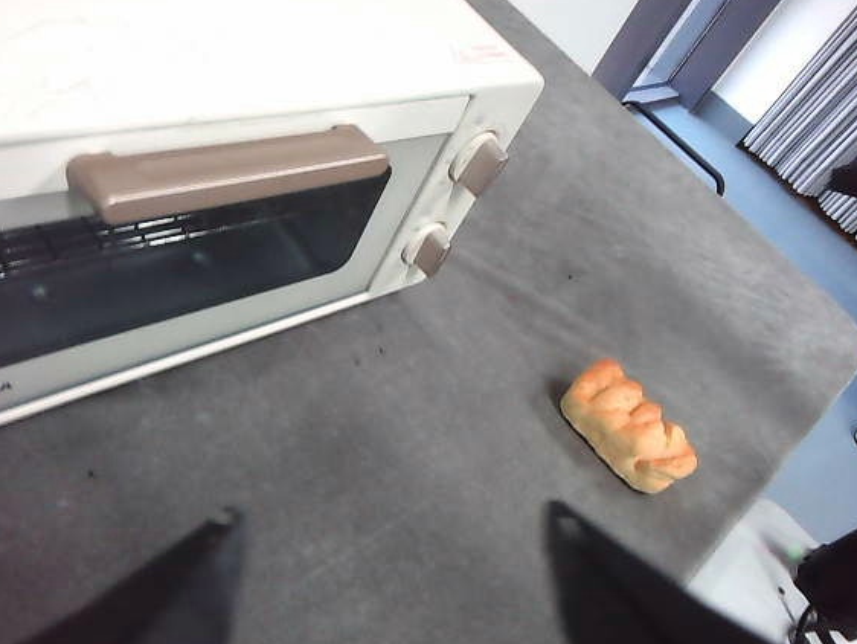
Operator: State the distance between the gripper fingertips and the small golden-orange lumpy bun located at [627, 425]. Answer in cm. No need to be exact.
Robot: roughly 43 cm
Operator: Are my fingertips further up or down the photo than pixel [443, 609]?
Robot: up
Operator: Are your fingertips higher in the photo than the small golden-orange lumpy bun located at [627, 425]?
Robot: no
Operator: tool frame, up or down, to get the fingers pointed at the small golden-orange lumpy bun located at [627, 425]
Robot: down
